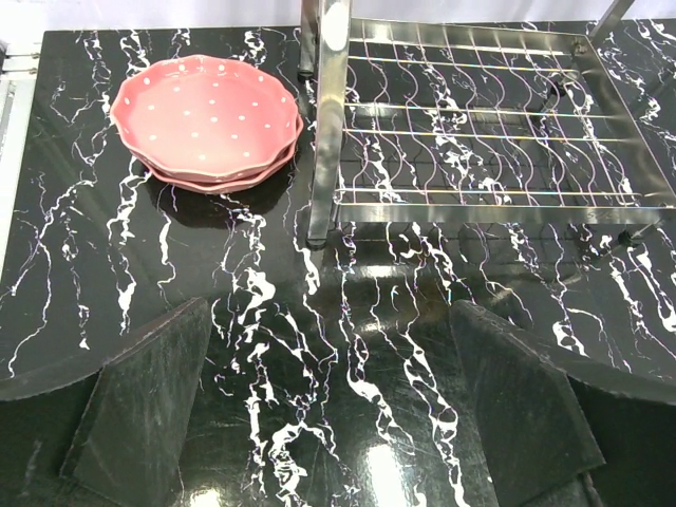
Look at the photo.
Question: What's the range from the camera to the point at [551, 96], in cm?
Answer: ~59.8cm

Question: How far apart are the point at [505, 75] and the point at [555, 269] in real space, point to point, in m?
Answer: ~0.323m

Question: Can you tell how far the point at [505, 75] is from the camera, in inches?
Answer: ~24.0in

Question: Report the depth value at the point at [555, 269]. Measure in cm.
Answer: ~45.8cm

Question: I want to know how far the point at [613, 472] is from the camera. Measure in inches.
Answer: ~2.6in

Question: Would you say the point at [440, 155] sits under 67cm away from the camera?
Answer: Yes

